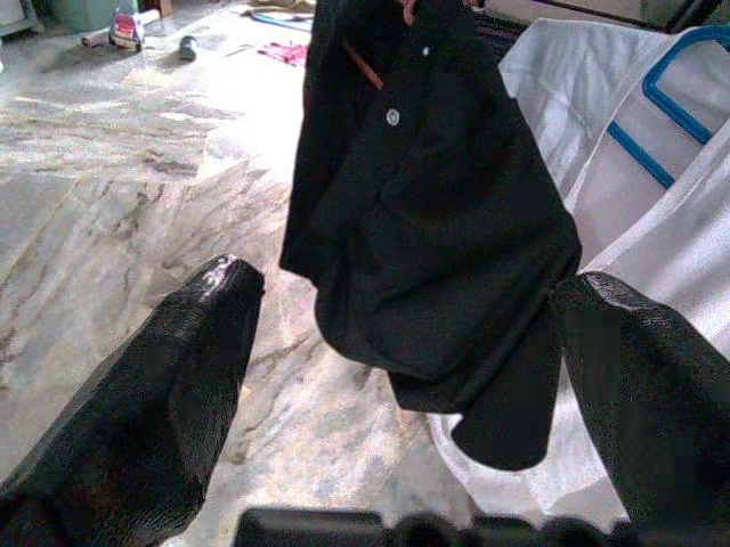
Query: Say whether the surface at x=420, y=164 is located less than 200 mm from the camera that shot this.
Result: No.
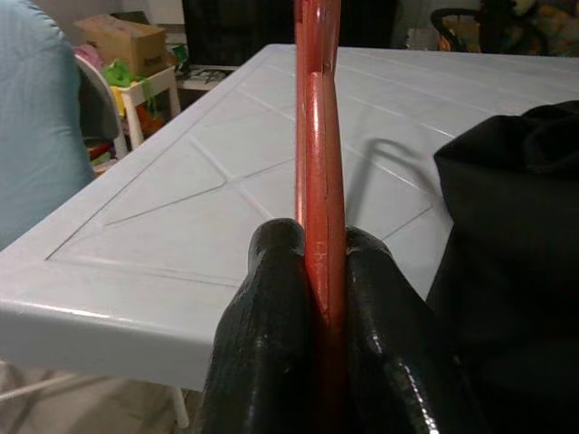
Query: Say whether the surface at x=280, y=147 is located less than 500 mm from the camera that shot this.
Result: Yes.
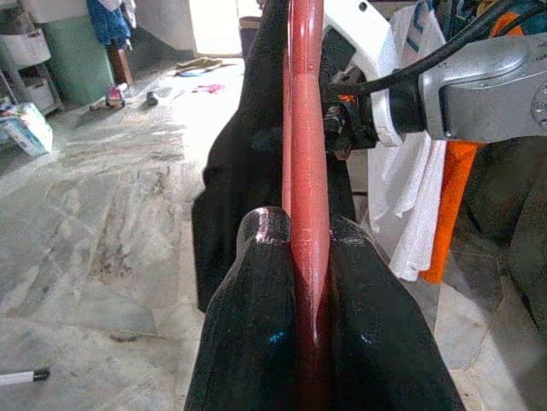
Query: Say whether the bar located at x=307, y=170 is located less than 100 mm from the camera that shot this.
Result: Yes.
